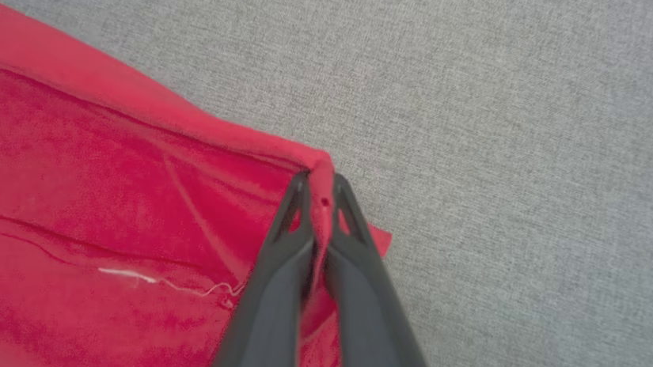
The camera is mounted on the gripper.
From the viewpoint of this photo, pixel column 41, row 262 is 0.171 meters away.
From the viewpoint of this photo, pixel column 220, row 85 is 0.184 meters away.
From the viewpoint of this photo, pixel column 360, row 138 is 0.181 meters away.
